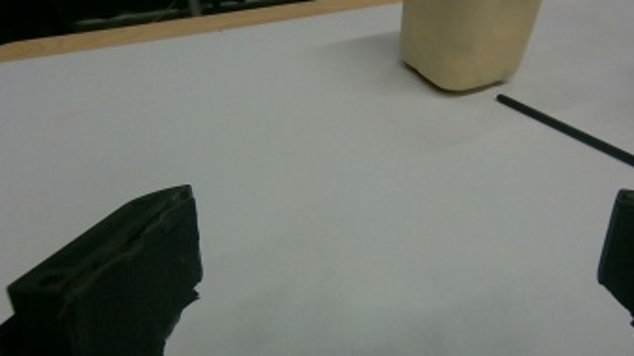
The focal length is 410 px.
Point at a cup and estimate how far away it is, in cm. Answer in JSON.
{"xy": [471, 19], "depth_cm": 27.8}
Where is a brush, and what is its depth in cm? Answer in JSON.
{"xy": [604, 145], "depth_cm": 28.4}
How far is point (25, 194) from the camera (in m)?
0.224
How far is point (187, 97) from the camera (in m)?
0.305
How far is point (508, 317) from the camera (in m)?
0.185
